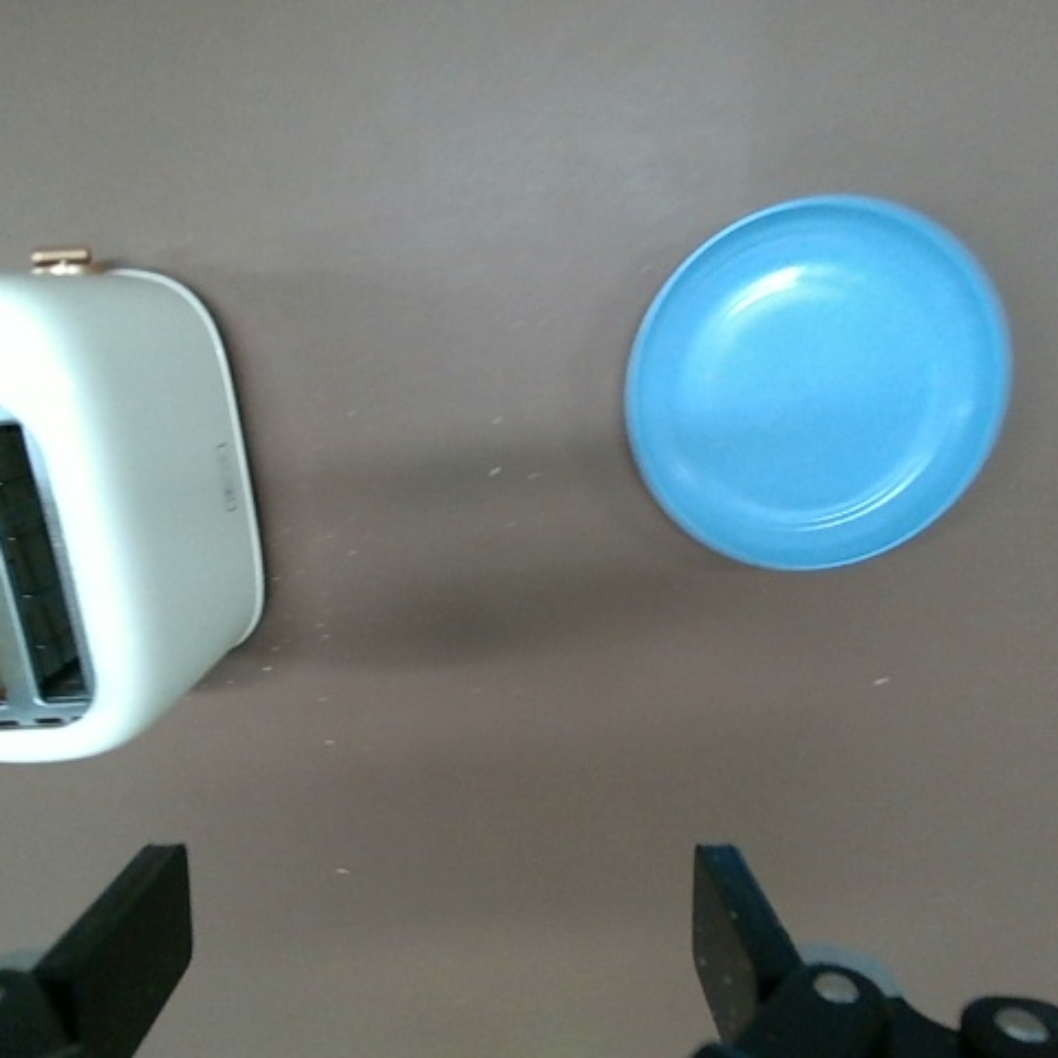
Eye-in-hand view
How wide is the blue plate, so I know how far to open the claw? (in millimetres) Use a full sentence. Measured across, the blue plate comes to 201 mm.
